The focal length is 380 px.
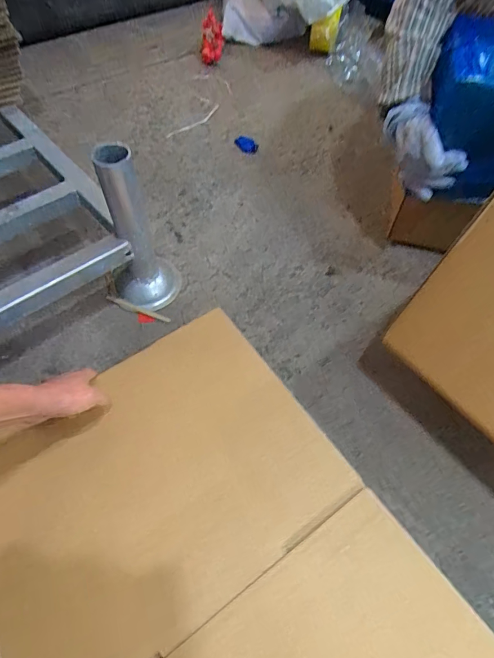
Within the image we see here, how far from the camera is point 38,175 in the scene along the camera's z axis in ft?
2.79

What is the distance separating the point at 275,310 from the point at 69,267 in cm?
38.5

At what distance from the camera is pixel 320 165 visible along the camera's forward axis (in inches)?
38.99

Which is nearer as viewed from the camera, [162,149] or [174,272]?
[174,272]

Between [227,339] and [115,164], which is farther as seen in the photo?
[227,339]

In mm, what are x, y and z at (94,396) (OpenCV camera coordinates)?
(-204, 90, 512)

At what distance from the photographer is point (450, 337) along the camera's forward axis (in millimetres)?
526

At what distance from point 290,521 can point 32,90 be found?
1.46 metres

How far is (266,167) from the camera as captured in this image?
3.314 feet

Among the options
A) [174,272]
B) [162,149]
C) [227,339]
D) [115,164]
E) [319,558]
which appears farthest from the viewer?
[162,149]

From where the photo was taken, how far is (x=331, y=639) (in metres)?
0.44

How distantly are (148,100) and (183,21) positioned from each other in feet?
2.56

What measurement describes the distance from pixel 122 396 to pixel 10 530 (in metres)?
0.22

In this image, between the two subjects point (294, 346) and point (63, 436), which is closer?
point (63, 436)

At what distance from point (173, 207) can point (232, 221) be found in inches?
6.22

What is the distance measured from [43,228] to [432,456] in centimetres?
91.6

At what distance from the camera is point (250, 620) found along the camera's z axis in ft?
1.47

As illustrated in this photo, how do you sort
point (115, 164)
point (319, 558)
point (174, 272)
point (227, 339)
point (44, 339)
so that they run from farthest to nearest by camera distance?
point (174, 272) → point (44, 339) → point (227, 339) → point (115, 164) → point (319, 558)

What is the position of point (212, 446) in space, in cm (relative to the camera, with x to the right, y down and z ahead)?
(-5.1, 17.4, 56.4)

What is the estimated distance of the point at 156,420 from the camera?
584 mm

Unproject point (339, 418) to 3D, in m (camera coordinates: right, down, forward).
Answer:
(0.157, 0.152, 0.646)

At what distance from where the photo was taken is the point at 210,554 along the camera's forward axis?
48.4 cm

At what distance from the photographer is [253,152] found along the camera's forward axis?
1056mm
